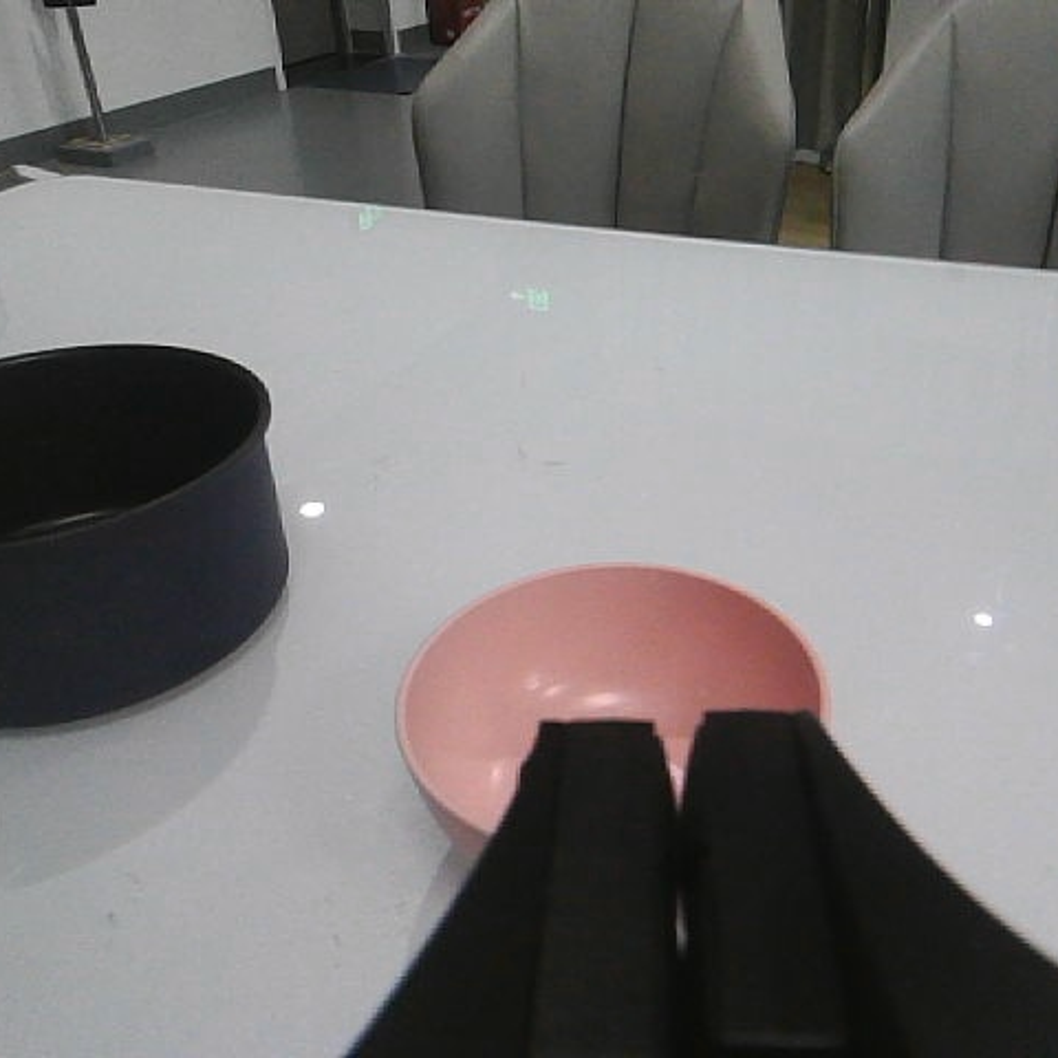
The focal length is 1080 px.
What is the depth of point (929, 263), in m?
0.848
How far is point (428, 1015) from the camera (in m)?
0.071
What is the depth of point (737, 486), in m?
0.564
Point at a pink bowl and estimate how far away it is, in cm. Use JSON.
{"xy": [655, 644], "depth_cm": 40.8}
